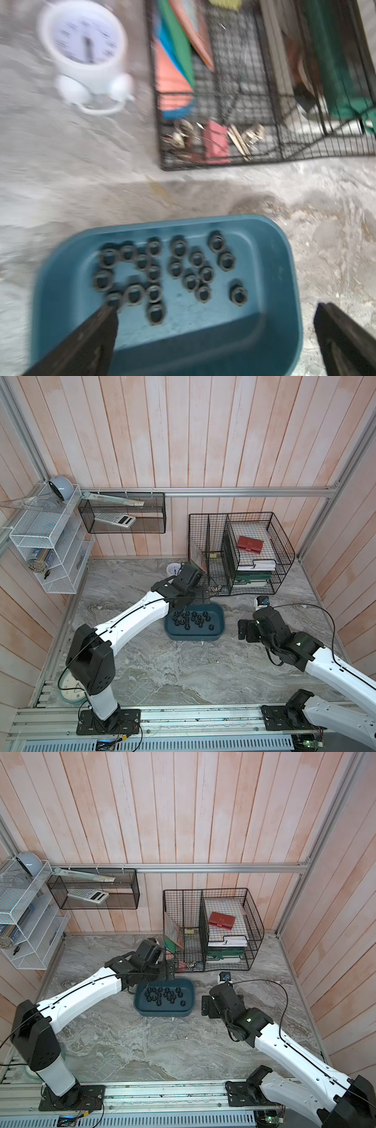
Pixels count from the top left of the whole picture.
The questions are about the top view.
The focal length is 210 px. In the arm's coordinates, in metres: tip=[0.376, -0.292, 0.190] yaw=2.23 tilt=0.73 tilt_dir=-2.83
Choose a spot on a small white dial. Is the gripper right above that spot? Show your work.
Small white dial: at (87, 42)
Where the gripper would land: (175, 267)
Gap right in the picture ≈ -0.113 m
Gap up in the picture ≈ 0.243 m
Picture right, in the arm's axes = (cos(yaw), sin(yaw)) = (cos(2.23), sin(2.23)) = (-0.612, 0.790)
Picture up, in the arm's axes = (-sin(yaw), cos(yaw)) = (-0.790, -0.612)
Move = gap right · picture right + gap up · picture up = -0.113 · (-0.612, 0.790) + 0.243 · (-0.790, -0.612) = (-0.123, -0.238) m
Target = tip + move = (0.376, -0.292) + (-0.123, -0.238) = (0.253, -0.530) m
Distance to move = √((-0.123)² + (-0.238)²) = 0.268 m
Lined up (within 0.02 m)? 0.268 ≥ 0.02, so no
